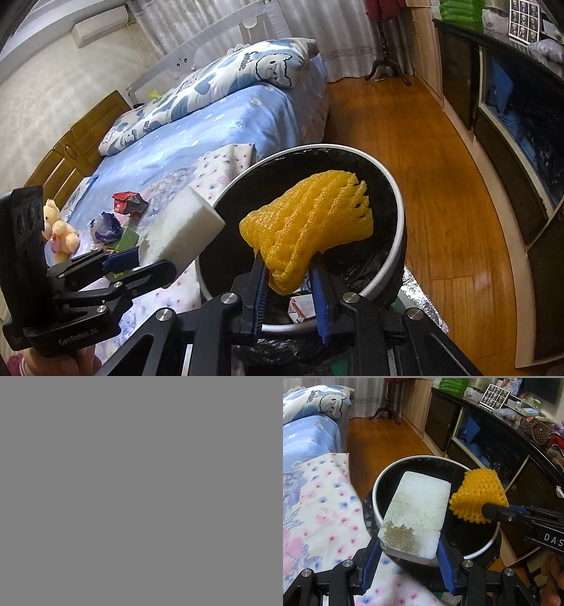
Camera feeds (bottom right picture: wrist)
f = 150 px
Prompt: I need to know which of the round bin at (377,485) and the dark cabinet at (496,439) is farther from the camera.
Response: dark cabinet

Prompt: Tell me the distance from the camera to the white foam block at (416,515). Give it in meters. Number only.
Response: 0.116

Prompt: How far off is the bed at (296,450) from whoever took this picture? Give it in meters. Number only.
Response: 0.308

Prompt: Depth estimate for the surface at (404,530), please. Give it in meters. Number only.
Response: 0.106

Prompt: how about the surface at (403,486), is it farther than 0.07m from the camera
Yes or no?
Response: Yes.

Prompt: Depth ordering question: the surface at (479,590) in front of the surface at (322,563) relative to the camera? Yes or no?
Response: Yes.

